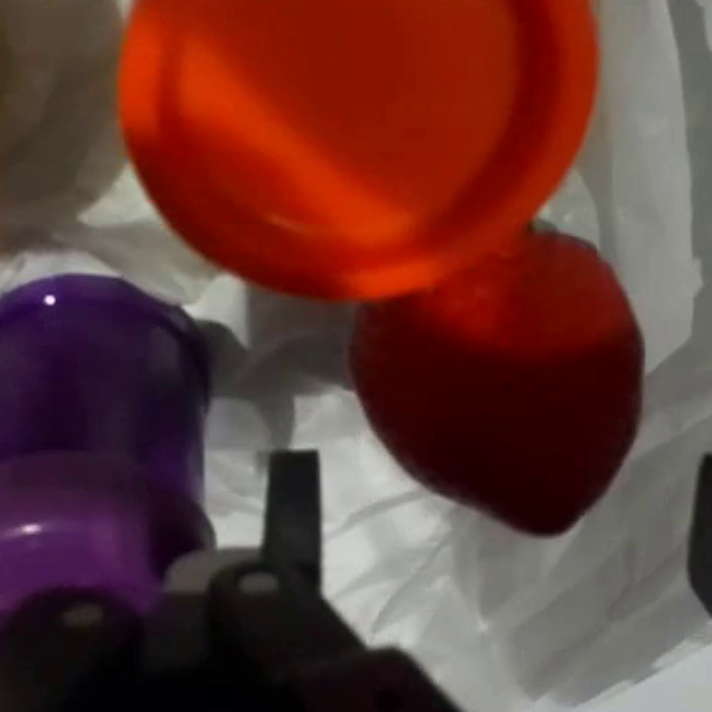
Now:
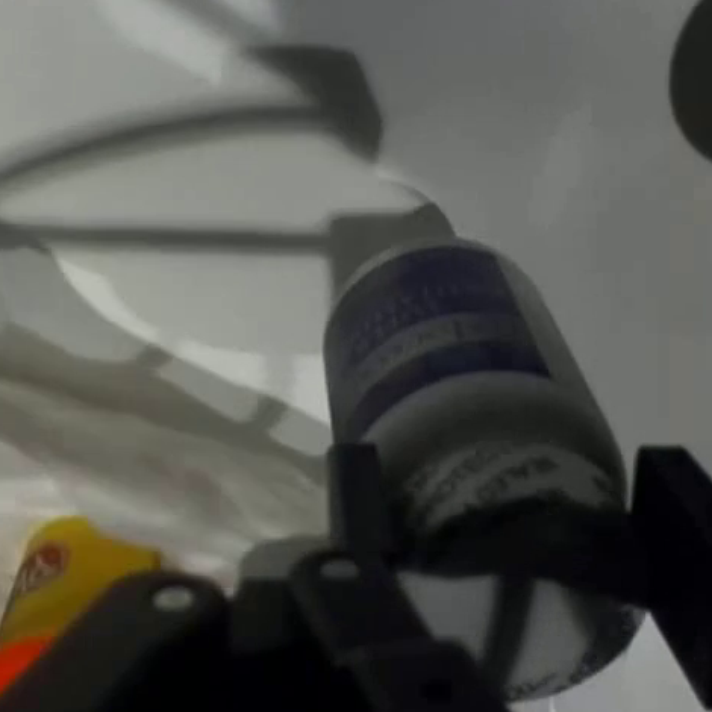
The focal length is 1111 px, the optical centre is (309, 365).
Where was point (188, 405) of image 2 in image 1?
out of view
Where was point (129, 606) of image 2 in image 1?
on the gripper
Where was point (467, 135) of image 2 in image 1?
out of view
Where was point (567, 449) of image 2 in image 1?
moved
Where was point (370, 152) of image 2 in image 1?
out of view
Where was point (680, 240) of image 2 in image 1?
out of view
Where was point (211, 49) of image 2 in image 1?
out of view
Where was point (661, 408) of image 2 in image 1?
out of view
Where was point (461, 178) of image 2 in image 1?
out of view
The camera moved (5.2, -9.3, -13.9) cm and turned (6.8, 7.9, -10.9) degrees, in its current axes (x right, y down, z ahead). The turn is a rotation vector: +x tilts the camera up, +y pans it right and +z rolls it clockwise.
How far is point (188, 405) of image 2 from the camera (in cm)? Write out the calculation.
Same point in image 1: out of view, so can't triangulate
Estimated depth ≈ 27.6 cm
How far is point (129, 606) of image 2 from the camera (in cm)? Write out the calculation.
Same point in image 1: it moves with the camera, so can't triangulate
Estimated depth ≈ 11.6 cm
